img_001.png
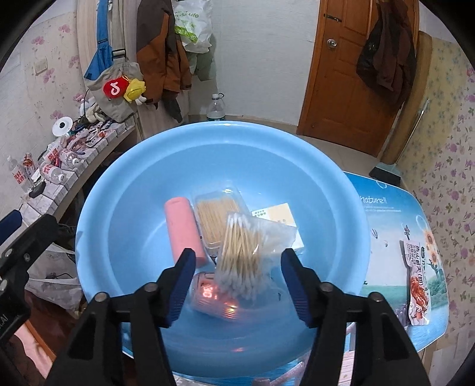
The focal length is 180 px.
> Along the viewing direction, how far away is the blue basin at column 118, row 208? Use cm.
Approximately 15.8 cm
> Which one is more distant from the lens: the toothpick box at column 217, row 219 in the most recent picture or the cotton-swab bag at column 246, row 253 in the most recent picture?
The toothpick box
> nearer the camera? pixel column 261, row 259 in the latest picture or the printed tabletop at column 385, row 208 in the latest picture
Pixel column 261, row 259 in the latest picture
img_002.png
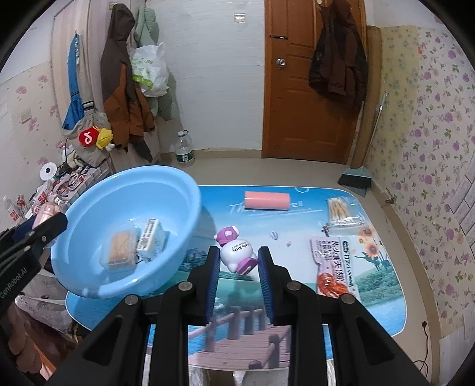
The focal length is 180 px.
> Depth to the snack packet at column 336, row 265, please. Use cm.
Approximately 24.3 cm
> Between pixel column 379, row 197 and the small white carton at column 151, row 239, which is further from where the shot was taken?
Pixel column 379, row 197
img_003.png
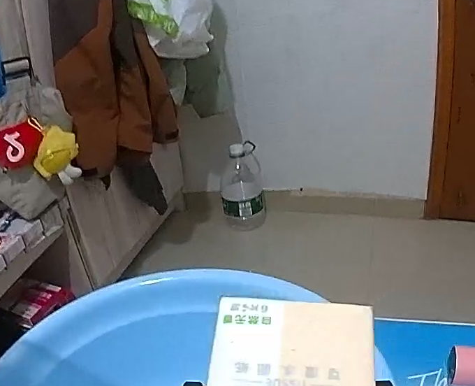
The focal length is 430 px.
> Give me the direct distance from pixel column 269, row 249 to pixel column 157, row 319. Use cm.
Approximately 121.4 cm
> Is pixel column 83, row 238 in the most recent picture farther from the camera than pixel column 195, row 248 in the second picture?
Yes
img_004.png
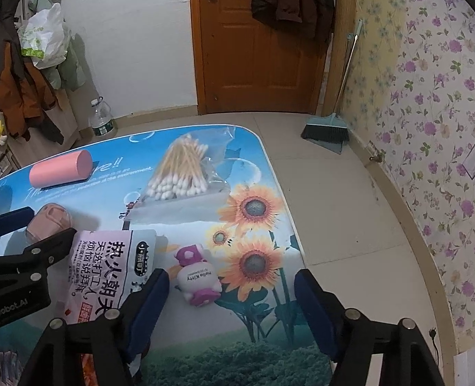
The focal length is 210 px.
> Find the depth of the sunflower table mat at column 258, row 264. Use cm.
Approximately 12.6 cm
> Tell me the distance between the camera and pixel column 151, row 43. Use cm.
Approximately 101.4 cm
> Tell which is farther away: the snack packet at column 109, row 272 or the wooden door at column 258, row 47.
The wooden door
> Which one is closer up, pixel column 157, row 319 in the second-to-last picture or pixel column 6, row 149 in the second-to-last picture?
Pixel column 157, row 319 in the second-to-last picture
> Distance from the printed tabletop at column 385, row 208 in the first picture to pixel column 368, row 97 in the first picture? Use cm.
Approximately 141.7 cm
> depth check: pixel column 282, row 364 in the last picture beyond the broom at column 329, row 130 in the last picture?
No
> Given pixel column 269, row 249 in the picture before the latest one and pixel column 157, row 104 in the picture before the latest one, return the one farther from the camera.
Pixel column 269, row 249 in the picture before the latest one
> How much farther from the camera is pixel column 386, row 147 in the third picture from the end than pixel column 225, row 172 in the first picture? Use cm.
79.0 cm
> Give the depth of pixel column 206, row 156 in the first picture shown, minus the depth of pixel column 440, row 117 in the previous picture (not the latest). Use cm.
-114.6 cm
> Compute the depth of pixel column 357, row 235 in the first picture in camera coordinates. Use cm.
Approximately 11.9 cm
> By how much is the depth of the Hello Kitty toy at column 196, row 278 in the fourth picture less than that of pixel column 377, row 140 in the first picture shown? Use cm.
118.7 cm
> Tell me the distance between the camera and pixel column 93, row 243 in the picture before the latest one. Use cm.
Approximately 120.1 cm
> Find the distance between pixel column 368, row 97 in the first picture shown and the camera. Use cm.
Approximately 101.8 cm
